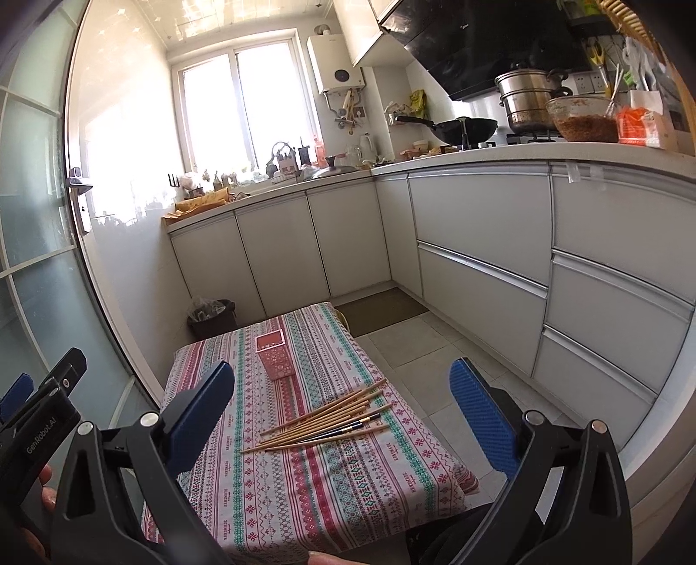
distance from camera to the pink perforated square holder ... 24.5 inches.
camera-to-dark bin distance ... 47.0 inches.
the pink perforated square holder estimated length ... 4.9 inches.
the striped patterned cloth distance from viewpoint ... 13.5 inches.
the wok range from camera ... 32.6 inches.
